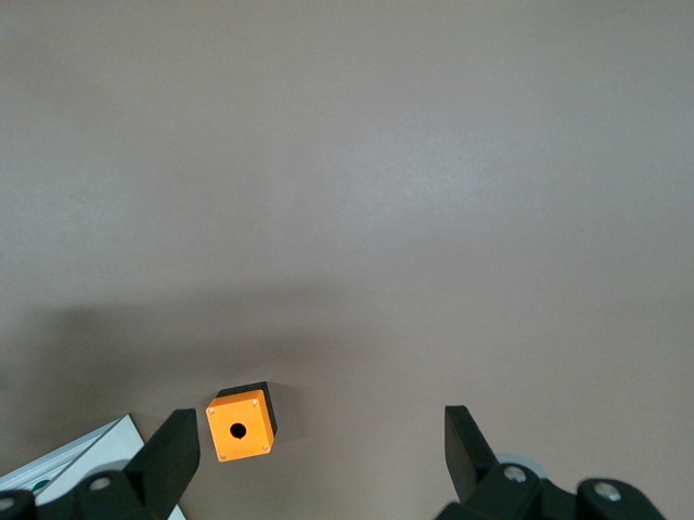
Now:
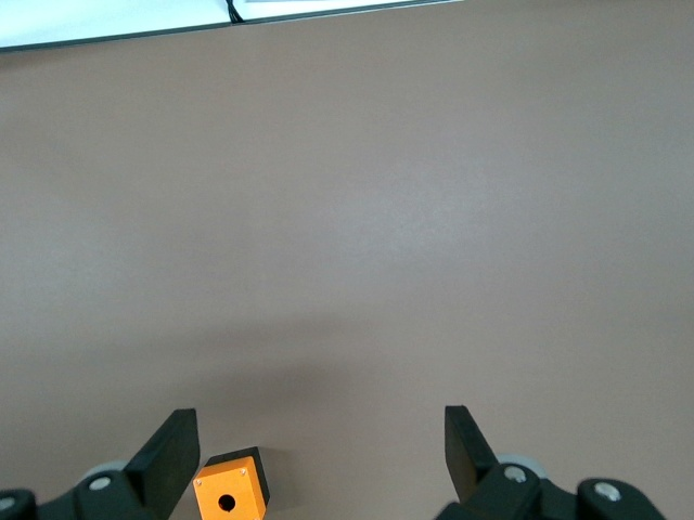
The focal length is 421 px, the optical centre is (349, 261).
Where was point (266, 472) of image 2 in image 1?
[274, 405]
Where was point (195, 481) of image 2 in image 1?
[208, 410]
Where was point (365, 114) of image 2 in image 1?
[387, 53]
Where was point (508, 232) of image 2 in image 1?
[522, 182]
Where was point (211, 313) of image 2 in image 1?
[224, 251]
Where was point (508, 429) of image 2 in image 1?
[507, 373]
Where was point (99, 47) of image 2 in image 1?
out of view
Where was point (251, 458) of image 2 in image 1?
[260, 391]
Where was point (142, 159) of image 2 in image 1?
[155, 90]
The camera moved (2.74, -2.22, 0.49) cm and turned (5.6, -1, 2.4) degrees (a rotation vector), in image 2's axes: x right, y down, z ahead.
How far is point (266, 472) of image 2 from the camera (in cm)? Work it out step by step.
Match in image 1: (274, 405)
Lens distortion: small
Without the rotation = (274, 405) rotated by (-5.6, 1, -2.4) degrees = (286, 455)
Shift in x = 286 − 266 = 20 px
Pixels from centre = 286 − 349 = -63 px
Depth = (focal length × move right − pixels from centre × move ahead) ÷ shift = (421 × 2.74 − (-63) × 0.49) ÷ 20 = (1153.54 − (-30.87)) ÷ 20 = 1184.41 ÷ 20 = 59.2 cm
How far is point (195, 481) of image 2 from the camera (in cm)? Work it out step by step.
Match in image 1: (208, 410)
Lens distortion: small
Without the rotation = (208, 410) rotated by (-5.6, 1, -2.4) degrees = (218, 463)
Shift in x = 218 − 195 = 23 px
Pixels from centre = 218 − 349 = -131 px
Depth = (focal length × move right − pixels from centre × move ahead) ÷ shift = (421 × 2.74 − (-131) × 0.49) ÷ 23 = (1153.54 − (-64.19)) ÷ 23 = 1217.73 ÷ 23 = 52.9 cm
